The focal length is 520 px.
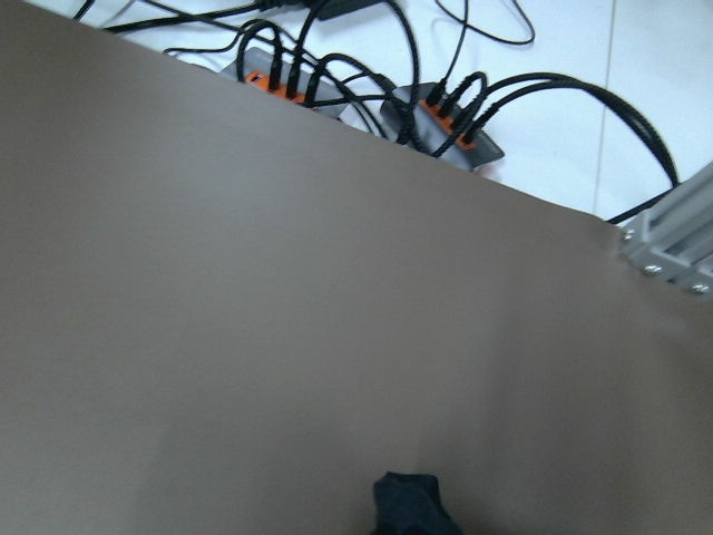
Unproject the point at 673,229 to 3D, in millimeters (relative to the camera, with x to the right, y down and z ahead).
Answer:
(192, -25, 314)

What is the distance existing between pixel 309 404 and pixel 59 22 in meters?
0.26

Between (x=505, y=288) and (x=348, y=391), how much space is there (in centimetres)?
11.2

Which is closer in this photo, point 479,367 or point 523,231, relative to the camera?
point 479,367

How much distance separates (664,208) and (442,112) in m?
0.16

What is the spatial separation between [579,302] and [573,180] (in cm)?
15.9

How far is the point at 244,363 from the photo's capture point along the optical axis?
243 mm

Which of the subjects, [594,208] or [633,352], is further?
[594,208]

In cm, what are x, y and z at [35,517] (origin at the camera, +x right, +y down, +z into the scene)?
(-12.5, 9.6, 20.0)

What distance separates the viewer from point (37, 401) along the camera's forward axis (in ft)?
0.71

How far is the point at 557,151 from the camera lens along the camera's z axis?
0.44 metres

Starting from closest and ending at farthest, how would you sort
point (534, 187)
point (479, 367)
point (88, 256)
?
point (88, 256) < point (479, 367) < point (534, 187)

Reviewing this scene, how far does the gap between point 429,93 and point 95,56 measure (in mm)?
224

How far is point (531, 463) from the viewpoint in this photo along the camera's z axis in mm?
253

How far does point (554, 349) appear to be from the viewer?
28.5 cm

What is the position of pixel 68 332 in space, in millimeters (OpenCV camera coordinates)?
(-129, 28, 231)

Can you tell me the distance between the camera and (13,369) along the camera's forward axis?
0.22m

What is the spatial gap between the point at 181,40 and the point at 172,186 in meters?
0.18

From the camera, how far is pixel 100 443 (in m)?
0.21

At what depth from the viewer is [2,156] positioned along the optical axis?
259 millimetres

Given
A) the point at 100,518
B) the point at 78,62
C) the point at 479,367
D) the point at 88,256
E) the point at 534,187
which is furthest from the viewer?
the point at 534,187

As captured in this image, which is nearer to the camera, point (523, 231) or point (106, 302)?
point (106, 302)

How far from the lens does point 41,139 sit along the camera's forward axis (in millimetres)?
267
